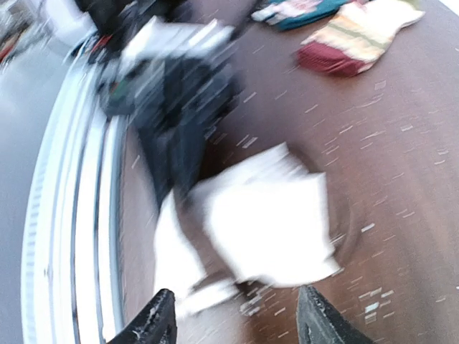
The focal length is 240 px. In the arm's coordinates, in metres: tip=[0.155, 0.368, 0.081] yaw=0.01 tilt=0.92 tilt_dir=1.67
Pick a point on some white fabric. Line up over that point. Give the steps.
White fabric: at (263, 207)
Going straight down, the gripper lands at: (249, 298)
Gap right in the image ~ 0.014 m
Gap up in the image ~ 0.064 m
Image right, in the arm's axes = (cos(yaw), sin(yaw)) = (cos(0.01), sin(0.01)) = (1.000, 0.010)
Image up, in the arm's axes = (-sin(yaw), cos(yaw)) = (-0.010, 1.000)
Move = gap right * image right + gap up * image up = 0.014 * (1.000, 0.010) + 0.064 * (-0.010, 1.000) = (0.013, 0.064) m
Target = tip + move = (0.155, 0.368) + (0.013, 0.064) = (0.168, 0.432) m
Distance to move = sqrt(0.013**2 + 0.064**2) = 0.065 m
Lined up before the move (within 0.02 m)? 0.065 >= 0.02, so no
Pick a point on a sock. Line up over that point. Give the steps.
Sock: at (287, 14)
Going straight down, the gripper lands at: (249, 298)
Gap right in the image ~ 0.075 m
Gap up in the image ~ 0.334 m
Image right, in the arm's axes = (cos(yaw), sin(yaw)) = (cos(0.01), sin(0.01)) = (1.000, 0.010)
Image up, in the arm's axes = (-sin(yaw), cos(yaw)) = (-0.010, 1.000)
Move = gap right * image right + gap up * image up = 0.075 * (1.000, 0.010) + 0.334 * (-0.010, 1.000) = (0.072, 0.335) m
Target = tip + move = (0.155, 0.368) + (0.072, 0.335) = (0.227, 0.703) m
Distance to move = sqrt(0.072**2 + 0.335**2) = 0.343 m
Lined up before the move (within 0.02 m)? 0.343 >= 0.02, so no
